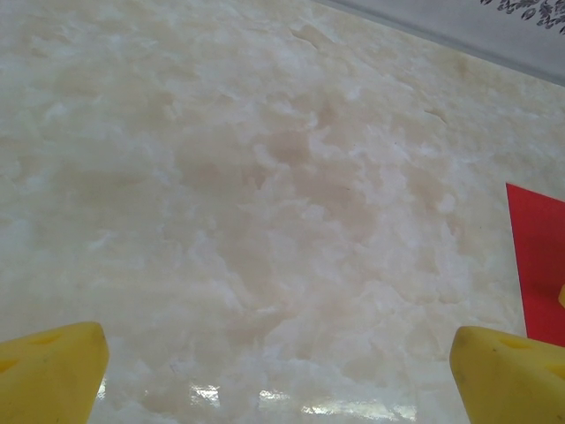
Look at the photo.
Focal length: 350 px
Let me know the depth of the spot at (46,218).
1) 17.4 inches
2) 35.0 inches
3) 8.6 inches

3)

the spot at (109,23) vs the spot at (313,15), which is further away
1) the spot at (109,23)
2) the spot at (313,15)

2)

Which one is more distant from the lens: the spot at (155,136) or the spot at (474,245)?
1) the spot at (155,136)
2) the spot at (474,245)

2)

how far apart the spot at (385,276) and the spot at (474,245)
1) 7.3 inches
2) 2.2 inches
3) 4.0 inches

3)

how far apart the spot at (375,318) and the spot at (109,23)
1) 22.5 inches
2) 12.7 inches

2)

